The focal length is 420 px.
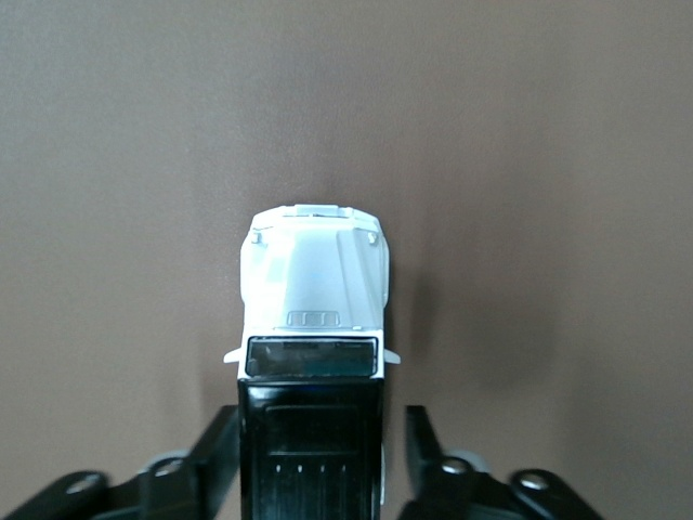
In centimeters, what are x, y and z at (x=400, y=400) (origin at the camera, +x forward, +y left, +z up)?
(17.5, -2.1, -5.7)

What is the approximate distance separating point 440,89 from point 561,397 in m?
0.136

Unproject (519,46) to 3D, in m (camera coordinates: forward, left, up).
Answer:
(0.161, -0.066, 0.085)

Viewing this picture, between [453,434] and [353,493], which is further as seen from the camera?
[453,434]

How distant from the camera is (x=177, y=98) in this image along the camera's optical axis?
16.0cm

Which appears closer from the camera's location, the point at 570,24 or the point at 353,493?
the point at 353,493

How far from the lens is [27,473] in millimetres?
174

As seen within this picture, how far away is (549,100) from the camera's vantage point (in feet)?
0.537

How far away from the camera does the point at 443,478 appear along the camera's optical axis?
10.8 centimetres

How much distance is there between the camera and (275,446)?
12.3 cm

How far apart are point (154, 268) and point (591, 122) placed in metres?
0.183

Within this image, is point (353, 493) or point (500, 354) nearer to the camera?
point (353, 493)

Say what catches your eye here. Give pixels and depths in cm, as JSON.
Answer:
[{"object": "jeep", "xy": [313, 294], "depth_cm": 13.4}]

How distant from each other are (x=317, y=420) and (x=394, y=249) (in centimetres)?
7.4

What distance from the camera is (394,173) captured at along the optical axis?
165 mm

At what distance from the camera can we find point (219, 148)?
162mm

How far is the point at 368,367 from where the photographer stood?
0.416ft

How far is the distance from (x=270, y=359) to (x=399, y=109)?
10.5 centimetres
